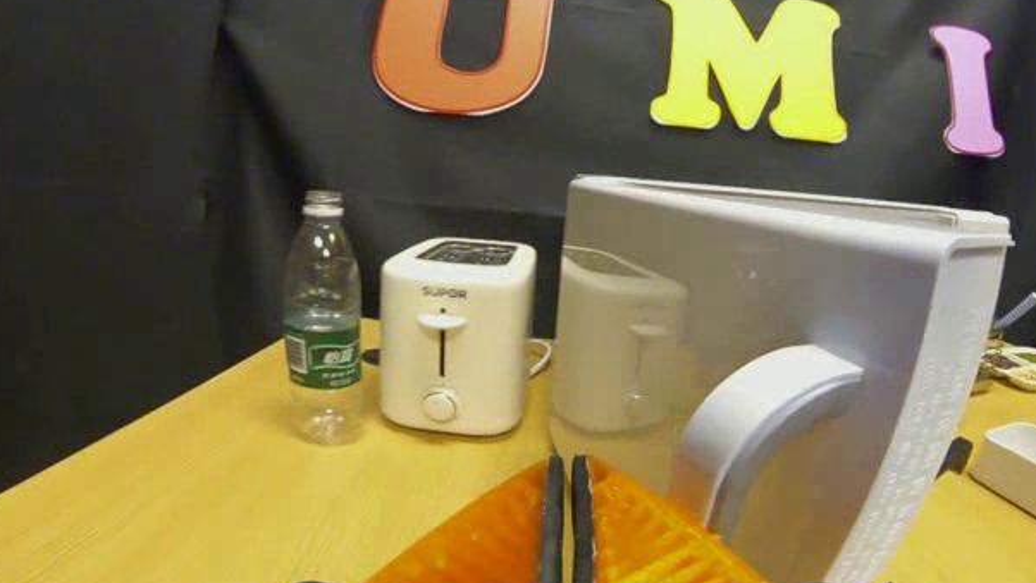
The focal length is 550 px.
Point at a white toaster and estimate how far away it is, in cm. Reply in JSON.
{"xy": [451, 281], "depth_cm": 39.4}
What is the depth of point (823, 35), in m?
0.818
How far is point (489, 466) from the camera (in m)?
0.363
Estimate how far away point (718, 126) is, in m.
0.813
